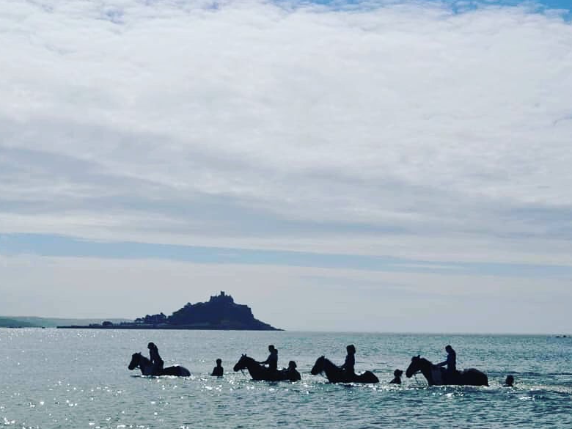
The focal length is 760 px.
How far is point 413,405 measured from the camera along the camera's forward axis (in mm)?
41381

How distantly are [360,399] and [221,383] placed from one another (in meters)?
14.3

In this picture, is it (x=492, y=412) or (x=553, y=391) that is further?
(x=553, y=391)

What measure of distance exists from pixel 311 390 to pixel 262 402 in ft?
23.8

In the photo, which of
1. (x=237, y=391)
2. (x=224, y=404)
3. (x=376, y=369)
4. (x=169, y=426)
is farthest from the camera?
(x=376, y=369)

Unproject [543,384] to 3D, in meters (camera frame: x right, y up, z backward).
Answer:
(18.24, -12.10, -54.66)

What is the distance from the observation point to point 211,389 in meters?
51.0

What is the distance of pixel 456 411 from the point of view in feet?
129

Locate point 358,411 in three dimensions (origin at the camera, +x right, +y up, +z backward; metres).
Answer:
(3.73, -10.10, -39.08)

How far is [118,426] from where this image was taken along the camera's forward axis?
3358 centimetres

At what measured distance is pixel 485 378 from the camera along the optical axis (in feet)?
168

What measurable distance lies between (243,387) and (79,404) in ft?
43.0

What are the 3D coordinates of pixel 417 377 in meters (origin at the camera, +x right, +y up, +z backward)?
(10.29, -12.76, -59.97)

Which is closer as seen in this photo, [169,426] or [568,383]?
[169,426]

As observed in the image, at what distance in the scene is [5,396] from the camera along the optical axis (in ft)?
153

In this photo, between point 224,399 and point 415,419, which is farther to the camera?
point 224,399

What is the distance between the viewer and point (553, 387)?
2044 inches

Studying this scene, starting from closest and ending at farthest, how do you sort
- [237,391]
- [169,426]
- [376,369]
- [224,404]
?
[169,426] < [224,404] < [237,391] < [376,369]

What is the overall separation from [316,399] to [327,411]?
5.45 meters

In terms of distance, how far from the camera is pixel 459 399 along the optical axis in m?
44.1

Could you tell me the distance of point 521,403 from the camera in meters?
42.0

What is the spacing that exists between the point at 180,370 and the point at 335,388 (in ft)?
52.5

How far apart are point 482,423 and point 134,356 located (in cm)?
3562
